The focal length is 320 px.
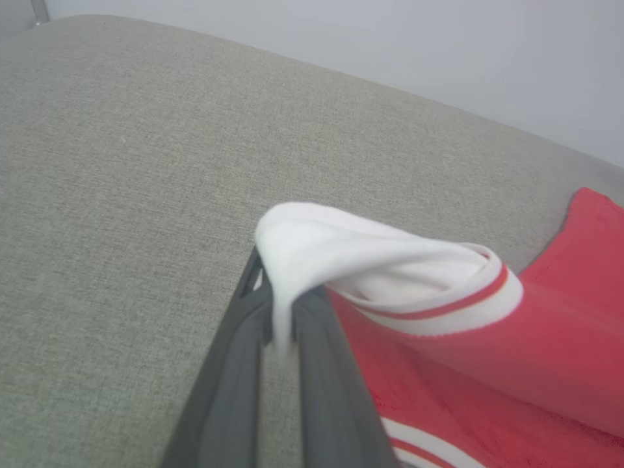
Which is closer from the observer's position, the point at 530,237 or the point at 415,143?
the point at 530,237

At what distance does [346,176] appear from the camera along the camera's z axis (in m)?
0.25

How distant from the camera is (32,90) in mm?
235

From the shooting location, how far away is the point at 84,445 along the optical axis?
127 mm

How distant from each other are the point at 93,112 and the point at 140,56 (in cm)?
11.0

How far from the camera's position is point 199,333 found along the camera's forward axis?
0.16 metres

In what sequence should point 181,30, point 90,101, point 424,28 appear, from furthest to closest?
1. point 424,28
2. point 181,30
3. point 90,101

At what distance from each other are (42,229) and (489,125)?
18.30 inches

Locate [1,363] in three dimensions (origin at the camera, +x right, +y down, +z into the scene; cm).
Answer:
(-14.0, 5.9, 13.2)

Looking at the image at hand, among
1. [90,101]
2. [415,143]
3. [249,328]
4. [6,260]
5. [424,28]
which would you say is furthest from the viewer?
[424,28]

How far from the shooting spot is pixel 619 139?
60.9 cm

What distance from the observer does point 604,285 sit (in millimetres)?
259

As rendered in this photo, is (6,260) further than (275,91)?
No

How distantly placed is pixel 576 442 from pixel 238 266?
0.22 metres

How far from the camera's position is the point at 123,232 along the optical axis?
0.18 m

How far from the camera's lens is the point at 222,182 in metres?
0.22

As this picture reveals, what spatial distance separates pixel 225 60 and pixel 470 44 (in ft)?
1.36

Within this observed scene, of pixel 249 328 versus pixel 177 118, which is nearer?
pixel 249 328

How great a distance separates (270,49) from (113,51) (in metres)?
0.31

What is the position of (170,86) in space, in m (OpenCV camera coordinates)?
(-0.128, -0.134, 0.277)

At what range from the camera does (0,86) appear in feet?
0.76

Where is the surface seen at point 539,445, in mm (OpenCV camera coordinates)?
(124, 116, 176)
